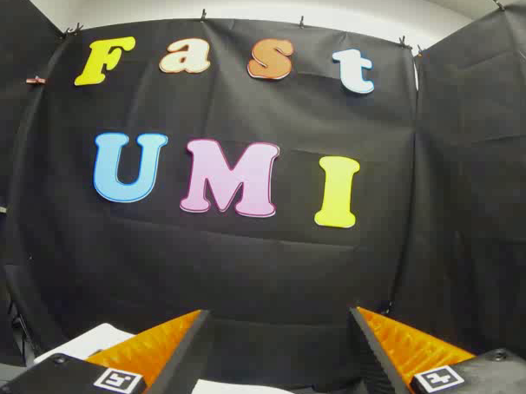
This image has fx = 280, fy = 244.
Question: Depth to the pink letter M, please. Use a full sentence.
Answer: The z-distance from the camera to the pink letter M is 1010 millimetres.

